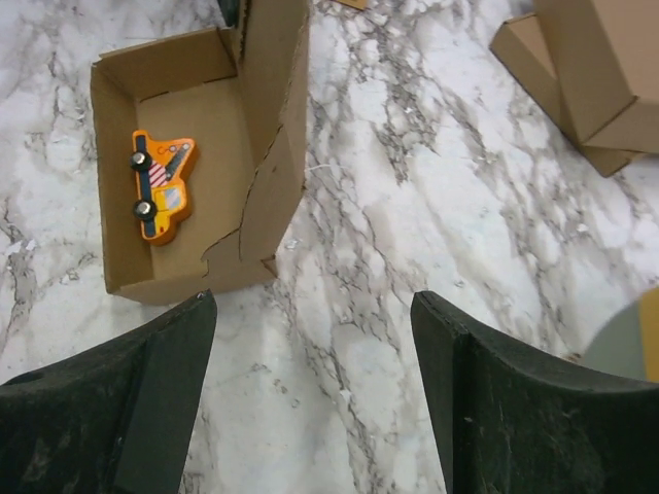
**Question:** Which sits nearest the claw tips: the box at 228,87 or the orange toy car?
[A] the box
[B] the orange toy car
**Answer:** [B] the orange toy car

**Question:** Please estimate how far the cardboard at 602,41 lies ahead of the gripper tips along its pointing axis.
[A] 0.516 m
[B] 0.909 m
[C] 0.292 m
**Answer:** [C] 0.292 m

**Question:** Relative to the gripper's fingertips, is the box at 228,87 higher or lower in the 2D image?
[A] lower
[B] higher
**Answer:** [B] higher

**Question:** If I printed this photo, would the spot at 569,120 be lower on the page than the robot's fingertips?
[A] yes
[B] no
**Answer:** [B] no

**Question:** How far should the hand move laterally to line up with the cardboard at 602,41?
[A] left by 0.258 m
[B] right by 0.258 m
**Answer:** [B] right by 0.258 m

